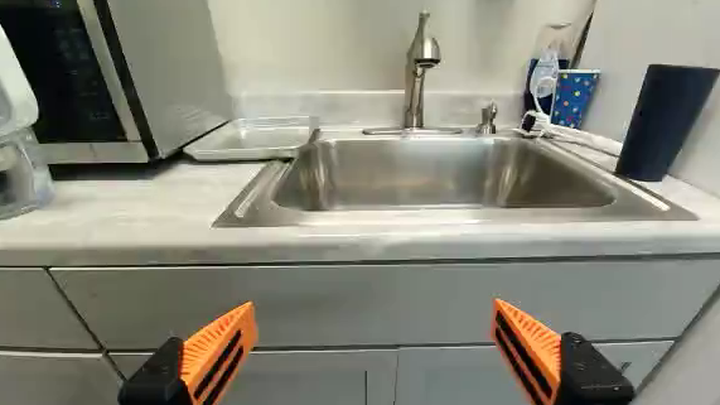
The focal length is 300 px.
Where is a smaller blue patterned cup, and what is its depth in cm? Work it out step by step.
Pixel: (574, 97)
Edges: (555, 93), (591, 100)
Span in pixels = sqrt((591 - 555)**2 + (100 - 93)**2) = 37 px
Physical span ~ 8.1 cm
Distance = focal length * physical span / span in pixels = 300 * 8.1 / 37 = 65.7 cm
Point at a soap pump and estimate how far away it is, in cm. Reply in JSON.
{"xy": [488, 119], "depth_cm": 76.8}
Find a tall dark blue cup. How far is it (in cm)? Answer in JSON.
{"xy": [665, 121], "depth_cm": 44.0}
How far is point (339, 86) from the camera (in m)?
0.827
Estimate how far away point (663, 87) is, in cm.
42.6
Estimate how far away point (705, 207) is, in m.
0.412
